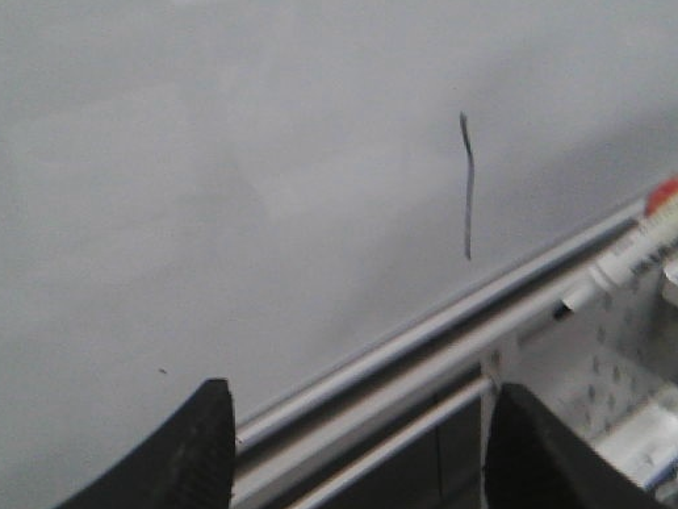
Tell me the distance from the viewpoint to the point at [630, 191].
Approximately 50.1 centimeters.
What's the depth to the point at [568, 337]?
I'd say 55.0 centimeters.
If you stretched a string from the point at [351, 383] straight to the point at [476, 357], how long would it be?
Looks like 11.5 centimeters.
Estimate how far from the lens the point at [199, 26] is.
It's about 25.7 centimeters away.
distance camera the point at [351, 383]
Depth: 39.5 centimeters.
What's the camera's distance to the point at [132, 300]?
Its depth is about 29.3 centimeters.
